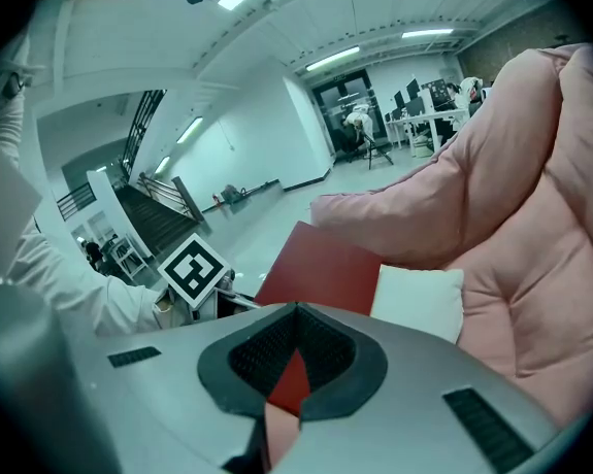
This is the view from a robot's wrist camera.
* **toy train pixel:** no toy train in this image
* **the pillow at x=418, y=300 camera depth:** 19.1 centimetres
